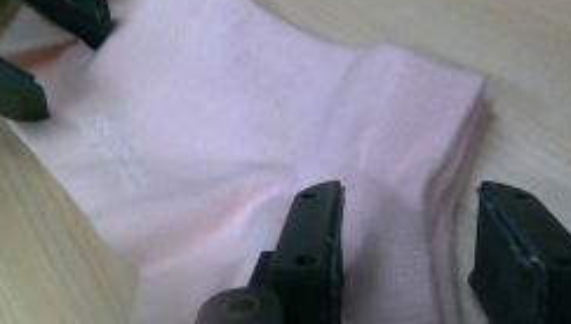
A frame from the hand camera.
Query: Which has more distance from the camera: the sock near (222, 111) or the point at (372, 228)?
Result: sock near (222, 111)
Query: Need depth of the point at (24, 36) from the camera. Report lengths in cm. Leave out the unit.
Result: 21.8
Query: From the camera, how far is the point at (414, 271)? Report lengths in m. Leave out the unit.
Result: 0.092
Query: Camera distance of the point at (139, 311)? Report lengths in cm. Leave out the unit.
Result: 13.4
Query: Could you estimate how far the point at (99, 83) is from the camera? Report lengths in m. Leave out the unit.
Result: 0.180
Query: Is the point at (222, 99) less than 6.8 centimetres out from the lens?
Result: No.
